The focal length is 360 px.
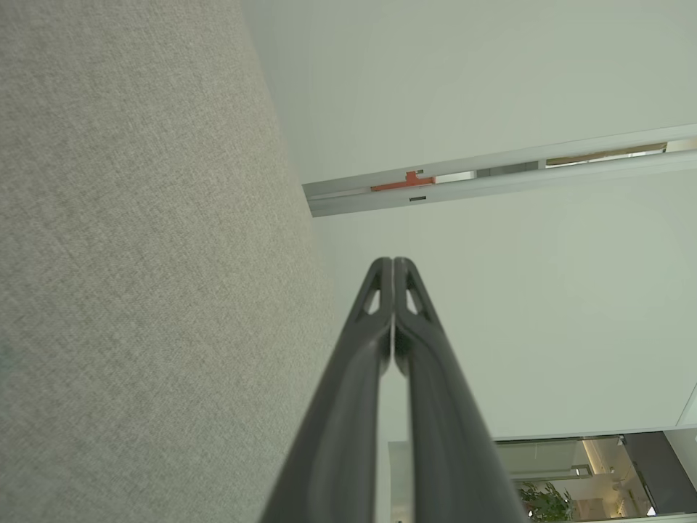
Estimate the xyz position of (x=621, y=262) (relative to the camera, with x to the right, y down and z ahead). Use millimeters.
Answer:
(636, 3, 763)

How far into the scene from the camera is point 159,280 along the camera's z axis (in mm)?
200

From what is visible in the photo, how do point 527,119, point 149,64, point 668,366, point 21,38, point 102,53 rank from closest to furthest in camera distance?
1. point 21,38
2. point 102,53
3. point 149,64
4. point 527,119
5. point 668,366

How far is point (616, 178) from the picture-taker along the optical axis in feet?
2.167

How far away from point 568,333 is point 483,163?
21.38 inches

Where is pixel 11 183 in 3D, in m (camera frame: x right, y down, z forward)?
(-0.128, -0.030, 0.138)

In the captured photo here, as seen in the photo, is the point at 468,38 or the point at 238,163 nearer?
the point at 238,163

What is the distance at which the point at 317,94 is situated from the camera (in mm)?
664

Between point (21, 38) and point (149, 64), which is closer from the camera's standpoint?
point (21, 38)

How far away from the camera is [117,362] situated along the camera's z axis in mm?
173

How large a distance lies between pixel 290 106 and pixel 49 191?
23.65 inches

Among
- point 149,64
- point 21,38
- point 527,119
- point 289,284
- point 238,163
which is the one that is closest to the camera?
point 21,38

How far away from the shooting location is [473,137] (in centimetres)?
66.3

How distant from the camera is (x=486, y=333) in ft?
3.057

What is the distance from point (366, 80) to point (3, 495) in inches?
26.65

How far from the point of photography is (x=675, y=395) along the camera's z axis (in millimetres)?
988

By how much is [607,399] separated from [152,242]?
1.304m

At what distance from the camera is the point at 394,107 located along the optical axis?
65.5 centimetres

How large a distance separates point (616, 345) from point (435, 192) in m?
0.685

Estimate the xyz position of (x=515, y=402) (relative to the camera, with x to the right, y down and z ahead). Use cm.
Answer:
(52.6, 44.4, 108.1)

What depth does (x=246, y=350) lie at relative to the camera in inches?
10.61

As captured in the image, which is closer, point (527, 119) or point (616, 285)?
point (527, 119)

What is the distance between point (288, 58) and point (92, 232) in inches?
23.25
